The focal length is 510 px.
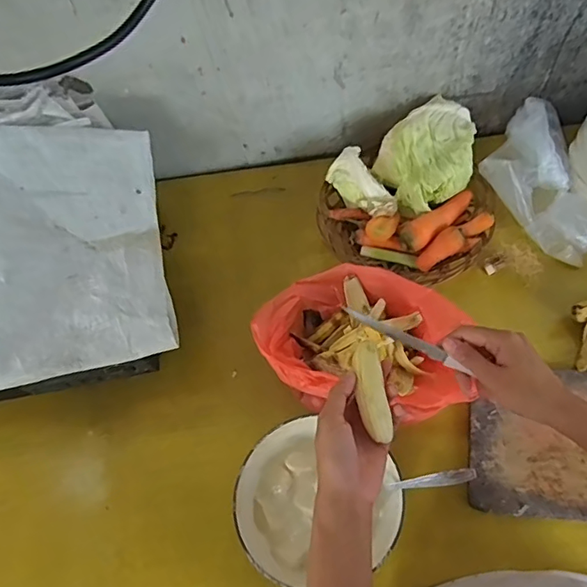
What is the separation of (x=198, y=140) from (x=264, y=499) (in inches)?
18.35

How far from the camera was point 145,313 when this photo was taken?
54.9cm

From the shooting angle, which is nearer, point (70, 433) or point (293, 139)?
point (70, 433)

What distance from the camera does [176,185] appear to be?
761 mm

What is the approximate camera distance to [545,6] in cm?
56.6

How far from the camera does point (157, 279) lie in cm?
58.6

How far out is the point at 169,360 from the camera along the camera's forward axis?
2.139 feet

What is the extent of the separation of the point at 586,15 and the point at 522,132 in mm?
137

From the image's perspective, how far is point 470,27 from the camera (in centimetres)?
58.2

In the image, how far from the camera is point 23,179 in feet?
1.931

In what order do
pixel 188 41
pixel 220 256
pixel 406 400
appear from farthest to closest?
pixel 220 256 > pixel 188 41 > pixel 406 400

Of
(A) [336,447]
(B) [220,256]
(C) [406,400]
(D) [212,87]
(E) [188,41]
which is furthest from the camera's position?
(B) [220,256]

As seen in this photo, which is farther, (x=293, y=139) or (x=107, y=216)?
(x=293, y=139)

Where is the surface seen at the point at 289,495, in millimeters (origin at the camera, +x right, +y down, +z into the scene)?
(-3, 221, 543)

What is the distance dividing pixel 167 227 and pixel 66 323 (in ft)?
0.740

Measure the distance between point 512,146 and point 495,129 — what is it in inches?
3.11

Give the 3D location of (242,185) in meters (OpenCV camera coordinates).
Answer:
(-0.067, -0.149, 0.749)

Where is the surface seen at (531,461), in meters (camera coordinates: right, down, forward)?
(0.267, 0.188, 0.528)

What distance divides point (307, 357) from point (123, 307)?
203 mm

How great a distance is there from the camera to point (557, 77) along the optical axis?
2.168 ft

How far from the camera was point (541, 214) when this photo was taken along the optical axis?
0.638 meters

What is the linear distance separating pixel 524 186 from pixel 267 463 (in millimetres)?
469

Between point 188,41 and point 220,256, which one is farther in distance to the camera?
point 220,256
